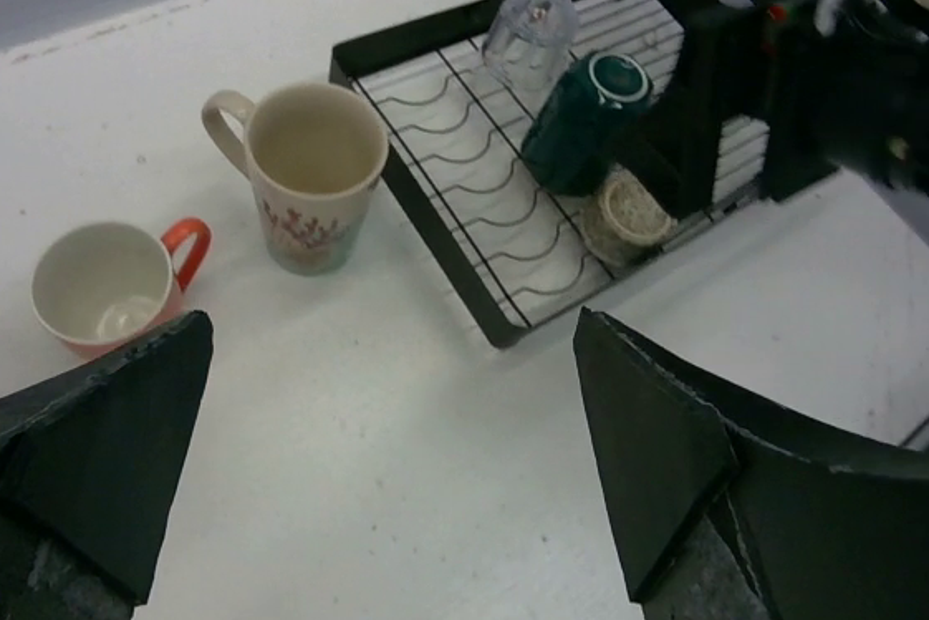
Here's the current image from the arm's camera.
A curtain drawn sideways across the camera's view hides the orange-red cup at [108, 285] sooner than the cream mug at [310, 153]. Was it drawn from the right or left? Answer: left
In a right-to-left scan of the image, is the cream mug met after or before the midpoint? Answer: after
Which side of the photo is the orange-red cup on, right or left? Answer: left
